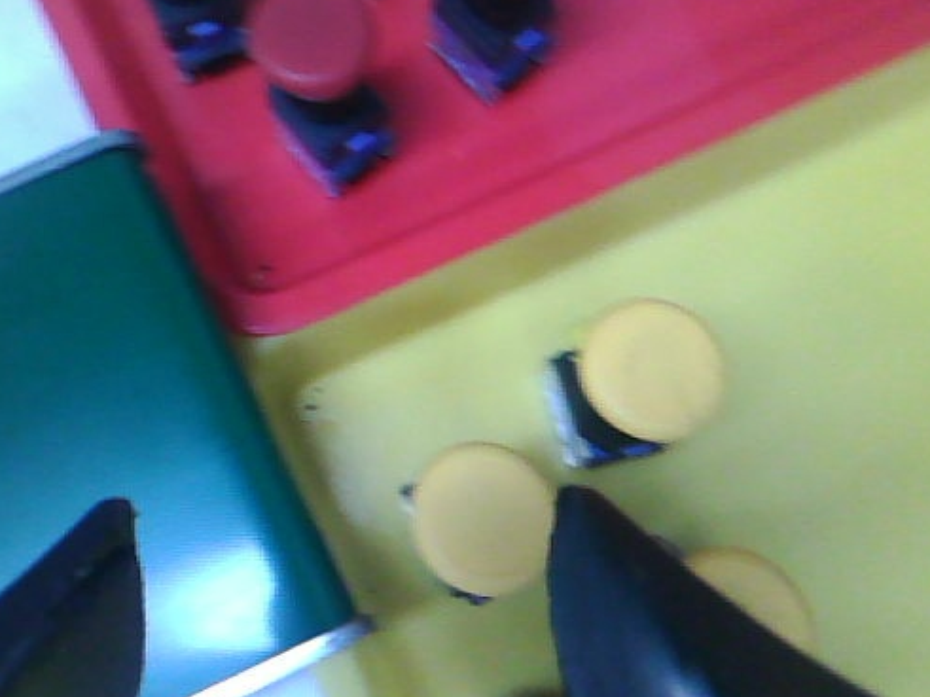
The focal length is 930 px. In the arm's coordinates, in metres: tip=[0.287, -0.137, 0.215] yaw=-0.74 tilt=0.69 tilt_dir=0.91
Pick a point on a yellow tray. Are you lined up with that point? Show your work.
Yellow tray: pixel (841, 258)
Going straight down, the gripper lands at: (404, 604)
Gap right in the image: about 0.159 m
Gap up in the image: about 0.114 m
Image right, in the arm's axes = (cos(yaw), sin(yaw)) = (cos(-0.74), sin(-0.74)) = (0.738, -0.674)
Image up, in the arm's axes = (-sin(yaw), cos(yaw)) = (0.674, 0.738)
Move = gap right * image right + gap up * image up = 0.159 * (0.738, -0.674) + 0.114 * (0.674, 0.738) = (0.194, -0.023) m
Target = tip + move = (0.287, -0.137) + (0.194, -0.023) = (0.481, -0.160) m
Length of the move = sqrt(0.194^2 + (-0.023)^2) = 0.195 m
Lined up (within 0.02 m)? 0.195 >= 0.02, so no
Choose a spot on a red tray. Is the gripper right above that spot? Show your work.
Red tray: pixel (688, 52)
Going straight down, the gripper lands at: (404, 604)
Gap right in the image: about 0.114 m
Gap up in the image: about 0.197 m
Image right, in the arm's axes = (cos(yaw), sin(yaw)) = (cos(-0.74), sin(-0.74)) = (0.738, -0.674)
Image up, in the arm's axes = (-sin(yaw), cos(yaw)) = (0.674, 0.738)
Move = gap right * image right + gap up * image up = 0.114 * (0.738, -0.674) + 0.197 * (0.674, 0.738) = (0.217, 0.069) m
Target = tip + move = (0.287, -0.137) + (0.217, 0.069) = (0.504, -0.068) m
Length of the move = sqrt(0.217^2 + 0.069^2) = 0.228 m
Lined up (within 0.02 m)? 0.228 >= 0.02, so no
